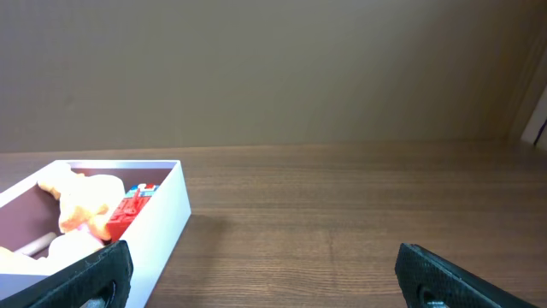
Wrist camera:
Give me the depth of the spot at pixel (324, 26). approximately 521 mm
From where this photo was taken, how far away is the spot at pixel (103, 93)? approximately 584 mm
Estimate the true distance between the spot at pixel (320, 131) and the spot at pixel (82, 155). approximately 541 mm
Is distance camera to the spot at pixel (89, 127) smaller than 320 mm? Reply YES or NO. NO
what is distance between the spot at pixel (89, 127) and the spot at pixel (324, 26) approximately 551 mm
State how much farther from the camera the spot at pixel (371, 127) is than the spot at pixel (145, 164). approximately 232 mm
